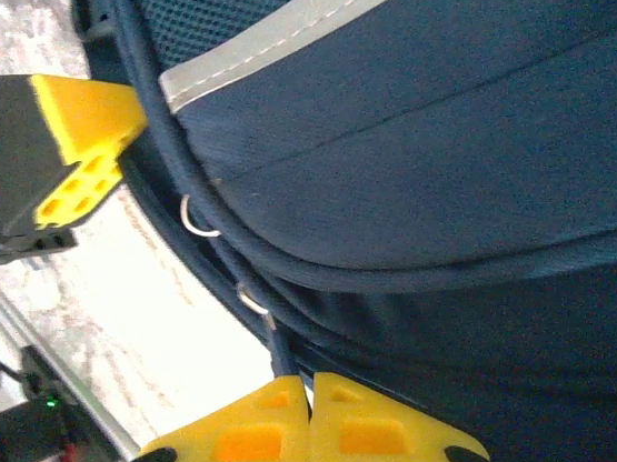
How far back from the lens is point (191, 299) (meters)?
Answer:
0.294
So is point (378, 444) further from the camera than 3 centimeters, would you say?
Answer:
yes
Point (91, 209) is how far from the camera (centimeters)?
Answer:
19.8
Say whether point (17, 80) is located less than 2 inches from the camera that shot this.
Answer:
no
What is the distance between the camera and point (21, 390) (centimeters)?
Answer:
53.3
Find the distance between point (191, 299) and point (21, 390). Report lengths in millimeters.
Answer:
399
